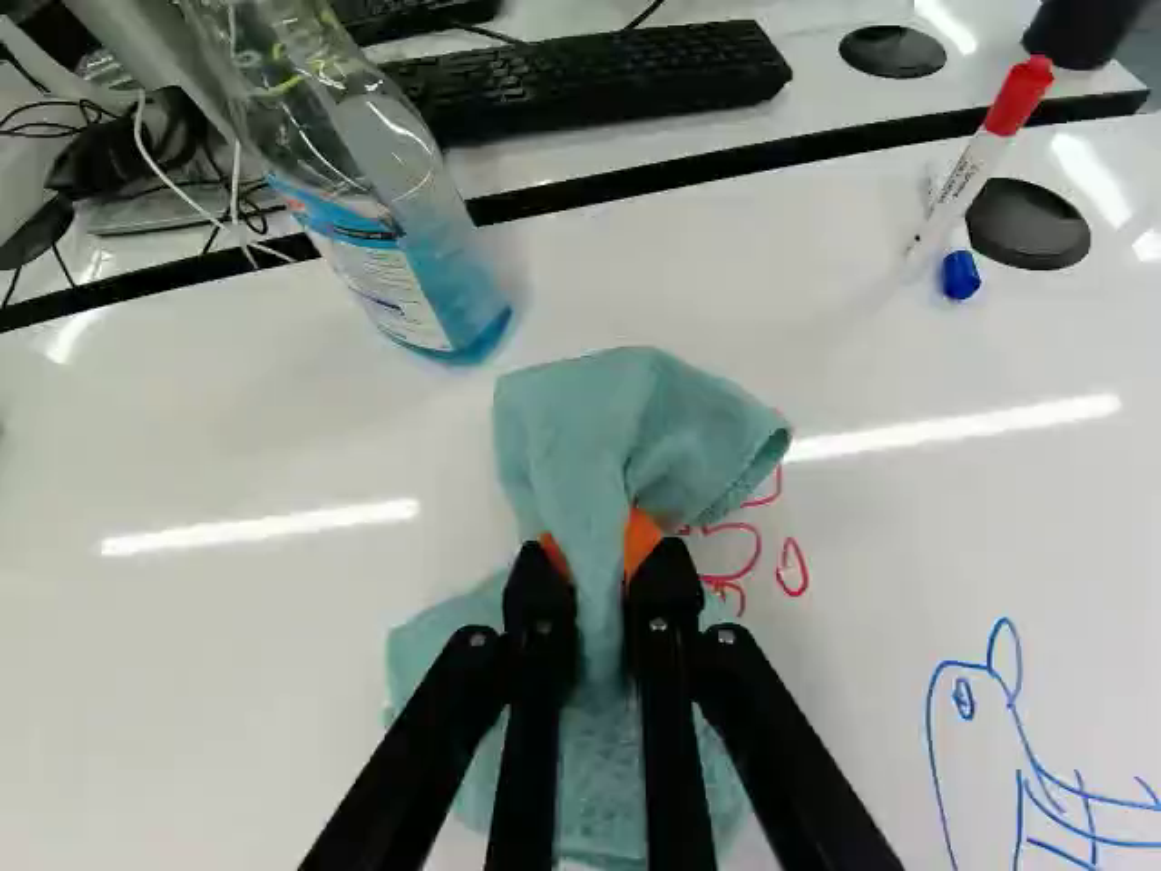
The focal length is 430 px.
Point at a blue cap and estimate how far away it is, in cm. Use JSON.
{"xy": [958, 278], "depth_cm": 25.8}
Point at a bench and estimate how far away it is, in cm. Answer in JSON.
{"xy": [218, 672], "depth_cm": 22.0}
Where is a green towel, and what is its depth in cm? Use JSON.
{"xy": [610, 427], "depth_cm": 14.6}
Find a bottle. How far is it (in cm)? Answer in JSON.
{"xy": [370, 229], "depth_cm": 19.2}
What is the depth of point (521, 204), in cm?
34.8
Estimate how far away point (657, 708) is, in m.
0.104
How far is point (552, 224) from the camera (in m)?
0.331
